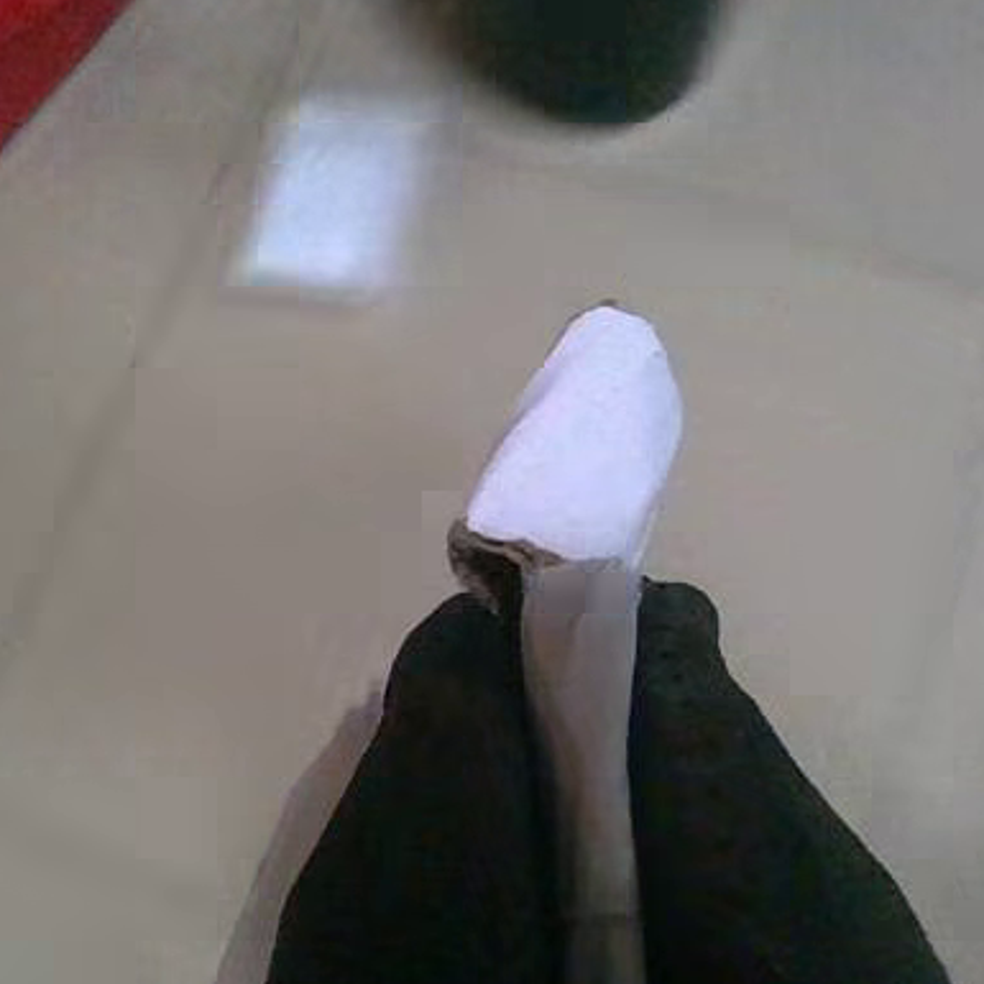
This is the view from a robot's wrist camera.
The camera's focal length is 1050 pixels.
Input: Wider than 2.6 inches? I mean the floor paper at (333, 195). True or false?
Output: True
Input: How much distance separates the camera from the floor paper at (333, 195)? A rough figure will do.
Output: 30 inches
